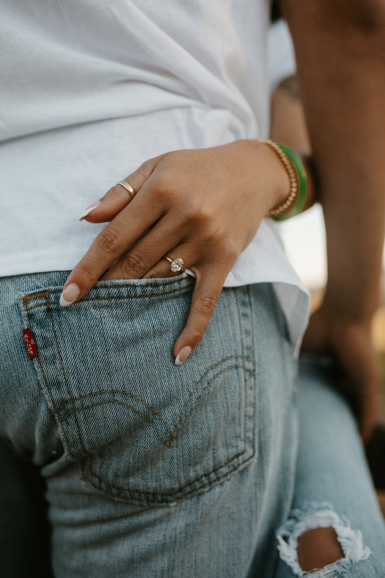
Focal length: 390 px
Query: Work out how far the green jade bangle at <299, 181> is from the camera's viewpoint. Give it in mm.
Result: 334 millimeters
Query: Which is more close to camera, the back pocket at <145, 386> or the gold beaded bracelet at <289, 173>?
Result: the back pocket
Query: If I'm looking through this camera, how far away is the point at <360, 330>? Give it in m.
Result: 0.457 meters
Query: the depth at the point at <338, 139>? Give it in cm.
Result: 34.8 centimeters
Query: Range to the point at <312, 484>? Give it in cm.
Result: 32.8 centimeters
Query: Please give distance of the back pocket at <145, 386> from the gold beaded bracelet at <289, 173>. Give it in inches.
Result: 8.2 inches
